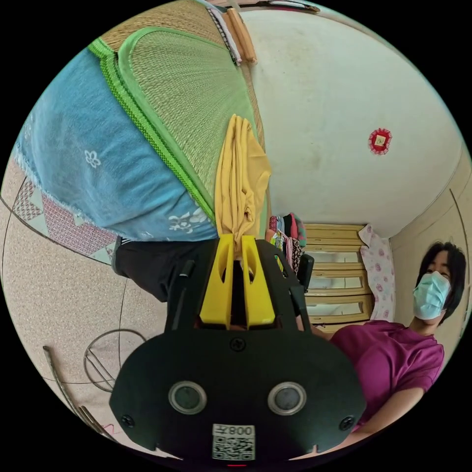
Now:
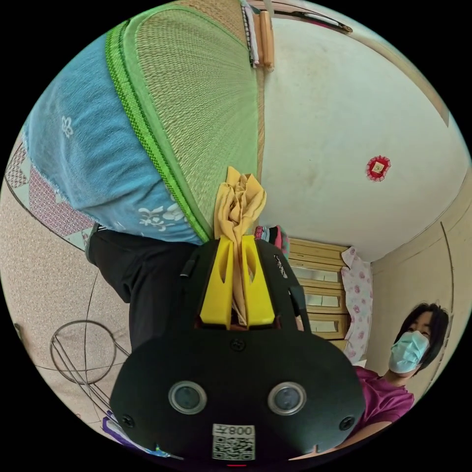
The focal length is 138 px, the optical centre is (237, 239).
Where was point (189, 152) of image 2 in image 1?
[203, 164]
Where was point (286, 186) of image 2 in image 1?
[293, 172]
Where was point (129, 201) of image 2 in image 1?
[160, 212]
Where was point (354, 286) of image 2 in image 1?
[375, 265]
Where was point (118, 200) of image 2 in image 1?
[150, 212]
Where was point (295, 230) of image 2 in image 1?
[309, 215]
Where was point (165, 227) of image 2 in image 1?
[192, 229]
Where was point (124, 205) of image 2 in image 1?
[155, 216]
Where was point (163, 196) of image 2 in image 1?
[189, 204]
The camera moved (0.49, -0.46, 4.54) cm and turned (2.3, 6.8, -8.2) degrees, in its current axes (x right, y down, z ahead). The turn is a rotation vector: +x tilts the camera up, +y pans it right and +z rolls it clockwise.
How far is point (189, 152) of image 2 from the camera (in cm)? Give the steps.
Match in image 1: (203, 164)
Lens distortion: too large to triangulate
Depth by eye ≈ 19.1 cm
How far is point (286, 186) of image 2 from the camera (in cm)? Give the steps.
Match in image 1: (293, 172)
Lens distortion: too large to triangulate
Depth by eye ≈ 177.1 cm
